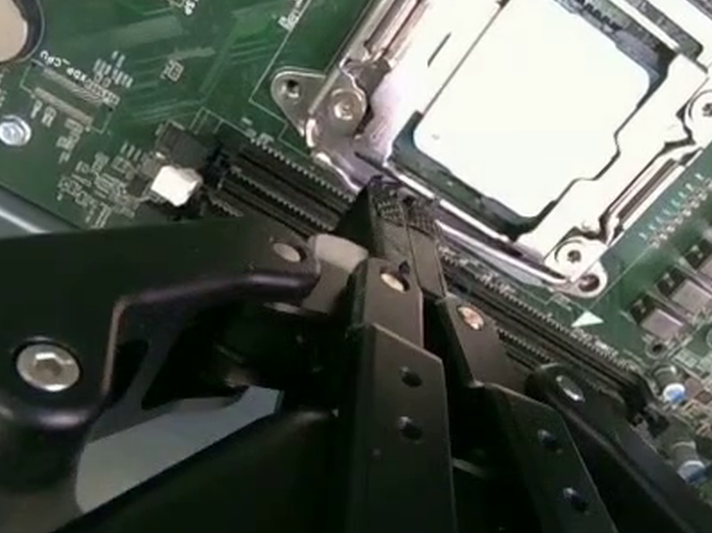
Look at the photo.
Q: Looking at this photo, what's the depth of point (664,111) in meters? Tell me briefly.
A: It's 0.164 m away.
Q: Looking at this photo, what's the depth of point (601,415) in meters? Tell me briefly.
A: It's 0.113 m away.
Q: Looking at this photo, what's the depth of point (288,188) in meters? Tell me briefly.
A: It's 0.177 m away.
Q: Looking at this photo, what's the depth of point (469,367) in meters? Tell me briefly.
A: It's 0.109 m away.
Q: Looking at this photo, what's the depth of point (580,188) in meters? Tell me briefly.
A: It's 0.173 m away.
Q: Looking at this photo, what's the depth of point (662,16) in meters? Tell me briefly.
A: It's 0.157 m away.
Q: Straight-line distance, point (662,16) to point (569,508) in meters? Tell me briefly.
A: ~0.120 m
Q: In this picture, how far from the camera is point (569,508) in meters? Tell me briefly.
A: The camera is 0.081 m from point (569,508).
